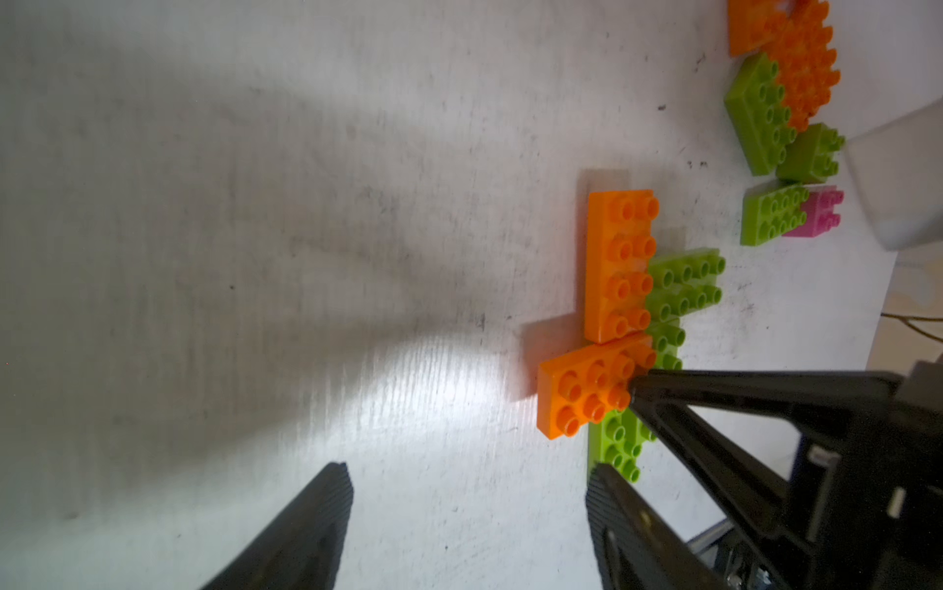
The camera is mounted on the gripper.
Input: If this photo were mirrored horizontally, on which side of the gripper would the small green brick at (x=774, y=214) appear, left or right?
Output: left
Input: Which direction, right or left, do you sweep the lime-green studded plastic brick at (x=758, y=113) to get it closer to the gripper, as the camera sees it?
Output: left
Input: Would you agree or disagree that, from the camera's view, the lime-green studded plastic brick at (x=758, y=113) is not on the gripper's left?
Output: agree
